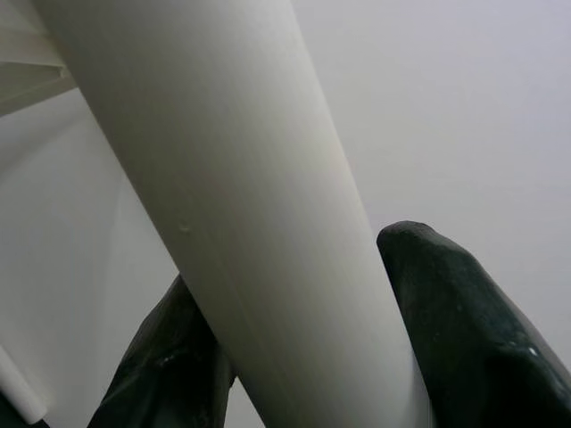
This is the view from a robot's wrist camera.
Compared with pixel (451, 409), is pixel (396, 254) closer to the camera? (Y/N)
N
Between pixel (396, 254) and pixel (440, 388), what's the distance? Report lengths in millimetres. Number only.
29
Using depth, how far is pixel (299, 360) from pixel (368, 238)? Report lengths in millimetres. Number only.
24
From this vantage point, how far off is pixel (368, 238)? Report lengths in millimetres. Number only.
63
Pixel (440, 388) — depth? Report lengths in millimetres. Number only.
63
